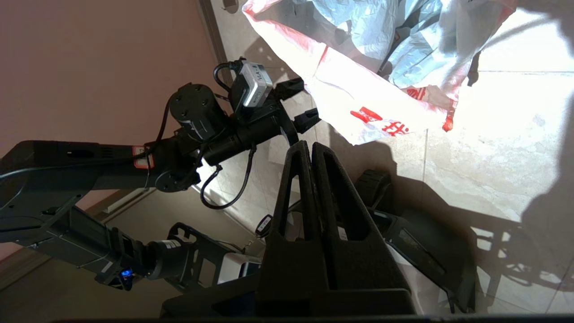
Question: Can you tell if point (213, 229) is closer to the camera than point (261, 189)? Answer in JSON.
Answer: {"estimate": false}

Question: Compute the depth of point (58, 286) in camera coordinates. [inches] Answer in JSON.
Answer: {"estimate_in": 45.2}

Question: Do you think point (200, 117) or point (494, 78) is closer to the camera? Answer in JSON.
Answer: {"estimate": "point (200, 117)"}

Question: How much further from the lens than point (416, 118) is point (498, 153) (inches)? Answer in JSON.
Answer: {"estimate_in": 8.1}

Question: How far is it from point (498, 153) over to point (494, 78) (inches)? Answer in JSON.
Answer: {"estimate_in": 6.1}

